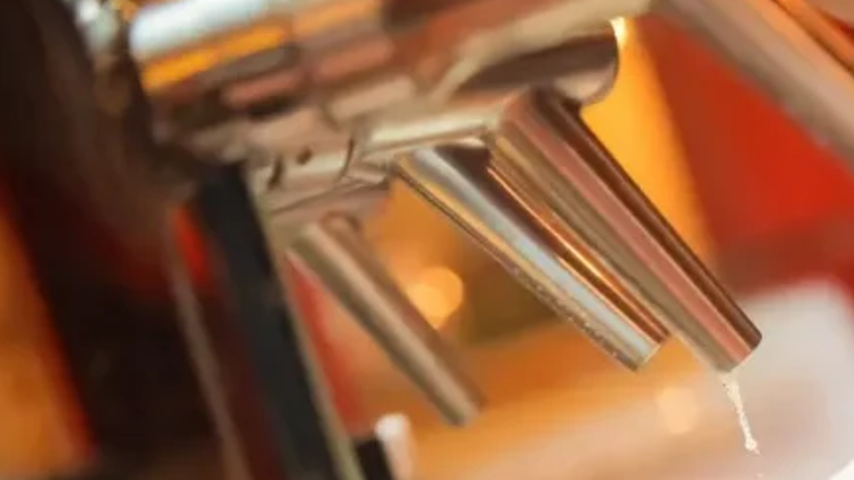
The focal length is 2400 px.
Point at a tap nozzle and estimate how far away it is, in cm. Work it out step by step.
Location: (619, 224)
Opposite edges: (510, 106), (745, 359)
Size in pixels = √((745 - 510)² + (359 - 106)²) = 345 px
Real size ≈ 7.3 cm
Depth = focal length · real size / size in pixels = 2400 · 7.3 / 345 = 50.8 cm
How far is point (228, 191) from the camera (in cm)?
46.5
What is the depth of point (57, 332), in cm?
43.8
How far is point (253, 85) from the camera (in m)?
0.442
